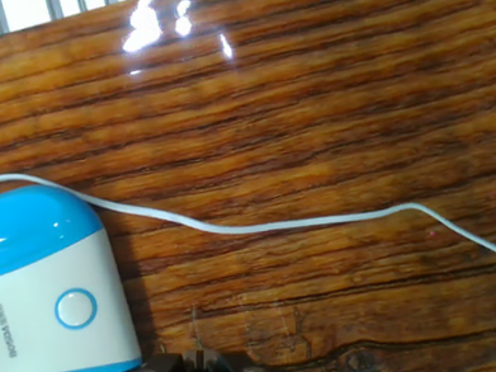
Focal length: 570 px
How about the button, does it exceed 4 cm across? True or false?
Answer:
false
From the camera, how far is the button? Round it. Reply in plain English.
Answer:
37 cm from the camera.
